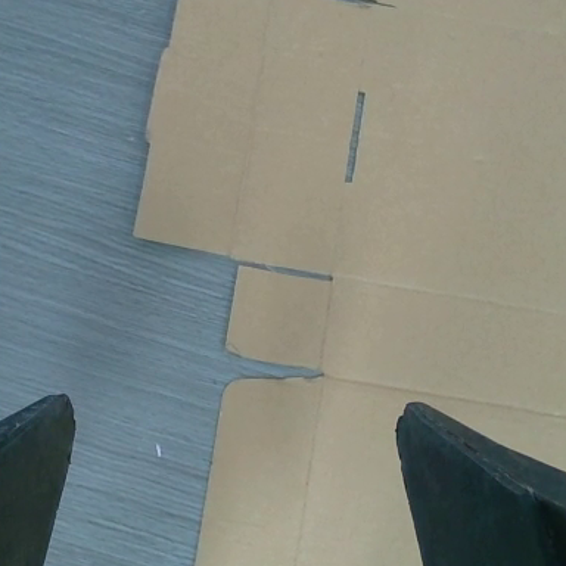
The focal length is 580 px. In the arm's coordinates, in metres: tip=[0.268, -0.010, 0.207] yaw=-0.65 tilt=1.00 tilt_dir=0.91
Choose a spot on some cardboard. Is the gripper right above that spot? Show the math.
Cardboard: pixel (510, 245)
Spot straight below the gripper: (229, 407)
Error right in the image: about 0.171 m
Error up in the image: about 0.100 m
Image right, in the arm's axes = (cos(yaw), sin(yaw)) = (cos(-0.65), sin(-0.65)) = (0.796, -0.605)
Image up, in the arm's axes = (-sin(yaw), cos(yaw)) = (0.605, 0.796)
Move = error right * image right + error up * image up = 0.171 * (0.796, -0.605) + 0.100 * (0.605, 0.796) = (0.197, -0.024) m
Target = tip + move = (0.268, -0.010) + (0.197, -0.024) = (0.465, -0.034) m
Distance to move = sqrt(0.197^2 + (-0.024)^2) = 0.198 m
Lined up (within 0.02 m)? 0.198 >= 0.02, so no
